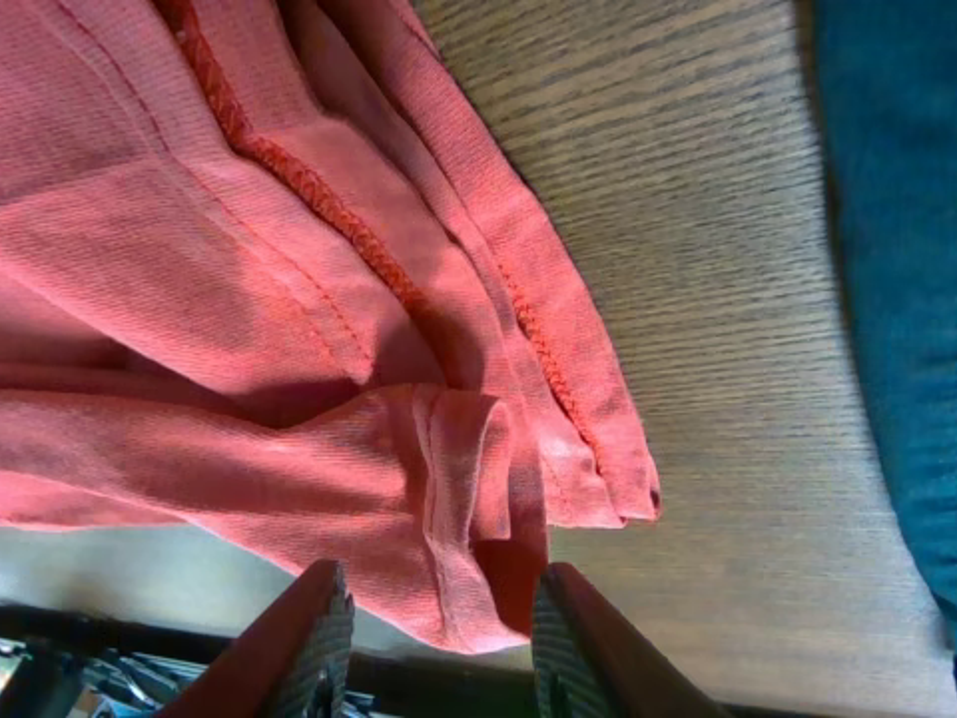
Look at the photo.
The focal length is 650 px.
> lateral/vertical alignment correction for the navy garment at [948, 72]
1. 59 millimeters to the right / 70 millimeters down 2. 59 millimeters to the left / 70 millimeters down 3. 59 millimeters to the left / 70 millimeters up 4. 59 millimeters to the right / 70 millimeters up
4. 59 millimeters to the right / 70 millimeters up
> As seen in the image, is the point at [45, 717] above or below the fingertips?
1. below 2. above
1. below
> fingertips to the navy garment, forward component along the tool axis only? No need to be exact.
10 millimeters.
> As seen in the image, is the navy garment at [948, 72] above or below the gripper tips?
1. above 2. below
1. above
